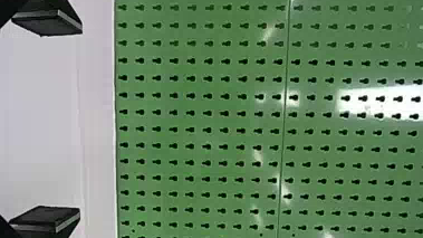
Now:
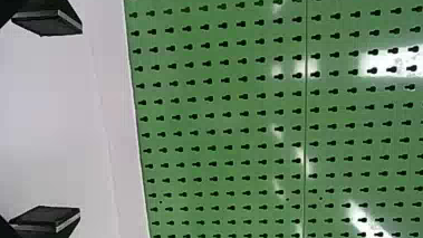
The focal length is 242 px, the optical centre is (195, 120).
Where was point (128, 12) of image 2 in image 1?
[118, 22]
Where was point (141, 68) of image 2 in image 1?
[125, 77]
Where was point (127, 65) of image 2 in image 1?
[112, 73]
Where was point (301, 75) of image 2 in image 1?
[281, 97]
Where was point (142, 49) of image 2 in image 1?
[128, 59]
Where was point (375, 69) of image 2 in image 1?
[348, 97]
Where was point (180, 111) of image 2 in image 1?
[161, 122]
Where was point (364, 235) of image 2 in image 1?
out of view
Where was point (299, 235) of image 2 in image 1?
out of view
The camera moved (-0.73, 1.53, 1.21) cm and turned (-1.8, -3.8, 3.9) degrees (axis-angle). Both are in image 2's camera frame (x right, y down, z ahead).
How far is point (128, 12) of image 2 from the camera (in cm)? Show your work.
In image 1: (118, 22)
Lens distortion: small
Corrected for the turn = (118, 22) rotated by (1.8, 3.8, -3.9) degrees = (128, 20)
Shift in y = 20 - 12 = 8 px, too small to triangulate
Depth ≈ 62.2 cm
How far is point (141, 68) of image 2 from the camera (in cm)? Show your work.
In image 1: (125, 77)
Lens distortion: small
Corrected for the turn = (125, 77) rotated by (1.8, 3.8, -3.9) degrees = (139, 74)
Shift in y = 74 - 68 = 6 px, too small to triangulate
Depth ≈ 64.9 cm
